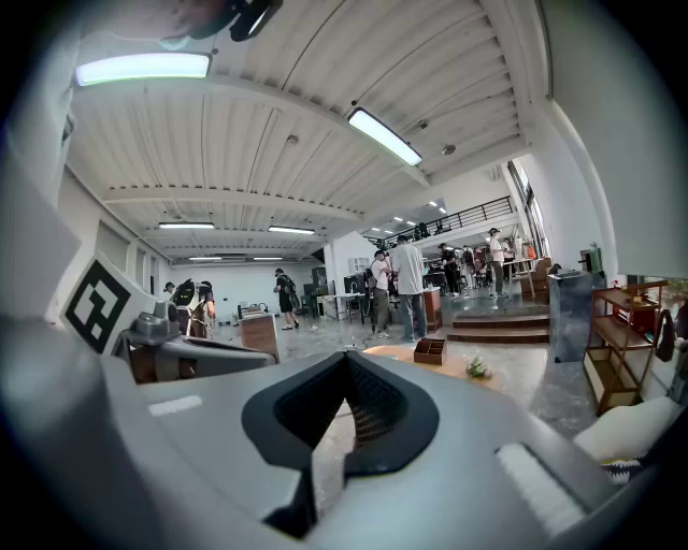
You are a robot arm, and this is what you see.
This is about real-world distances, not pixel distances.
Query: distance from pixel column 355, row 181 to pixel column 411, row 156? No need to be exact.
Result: 1.2 metres.
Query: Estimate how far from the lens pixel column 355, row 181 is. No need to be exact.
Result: 2.6 metres.
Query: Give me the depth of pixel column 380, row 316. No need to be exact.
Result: 2.8 metres.
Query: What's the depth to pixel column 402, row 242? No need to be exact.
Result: 2.5 metres.
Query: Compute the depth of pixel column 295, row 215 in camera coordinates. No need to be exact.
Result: 3.6 metres.
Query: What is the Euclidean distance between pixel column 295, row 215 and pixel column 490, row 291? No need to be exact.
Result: 5.0 metres.
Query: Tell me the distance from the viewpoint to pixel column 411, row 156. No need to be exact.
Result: 1.7 metres.
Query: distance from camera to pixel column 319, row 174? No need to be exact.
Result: 2.4 metres.
